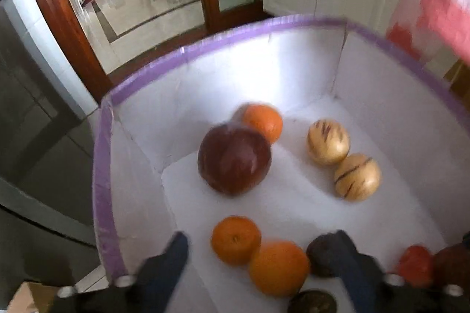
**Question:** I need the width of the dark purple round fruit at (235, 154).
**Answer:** roughly 2.3 inches

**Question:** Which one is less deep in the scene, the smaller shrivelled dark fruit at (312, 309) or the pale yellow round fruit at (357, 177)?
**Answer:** the smaller shrivelled dark fruit

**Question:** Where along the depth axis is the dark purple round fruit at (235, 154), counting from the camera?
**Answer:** roughly 6.8 inches

